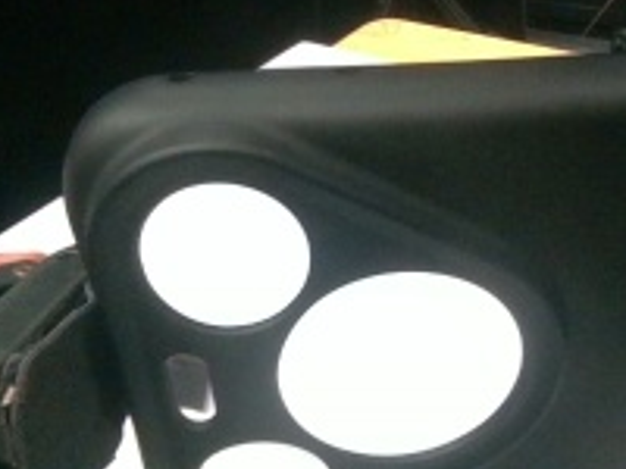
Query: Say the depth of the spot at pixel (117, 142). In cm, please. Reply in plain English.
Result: 7.0 cm or so.
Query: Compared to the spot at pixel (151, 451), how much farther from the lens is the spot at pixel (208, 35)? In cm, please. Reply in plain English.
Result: 119.6 cm, approximately.
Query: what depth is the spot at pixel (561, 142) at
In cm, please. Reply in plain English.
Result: 6.9 cm.
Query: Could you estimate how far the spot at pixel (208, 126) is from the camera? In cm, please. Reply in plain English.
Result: Close to 6.8 cm.
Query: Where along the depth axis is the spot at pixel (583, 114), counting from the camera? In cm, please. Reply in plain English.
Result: I'd say 6.8 cm.
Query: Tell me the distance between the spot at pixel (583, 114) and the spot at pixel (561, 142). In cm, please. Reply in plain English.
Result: roughly 0.4 cm
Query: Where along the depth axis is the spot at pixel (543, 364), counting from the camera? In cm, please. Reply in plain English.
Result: 8.0 cm or so.
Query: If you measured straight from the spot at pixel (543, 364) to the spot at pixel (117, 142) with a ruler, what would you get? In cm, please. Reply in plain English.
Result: ~5.4 cm
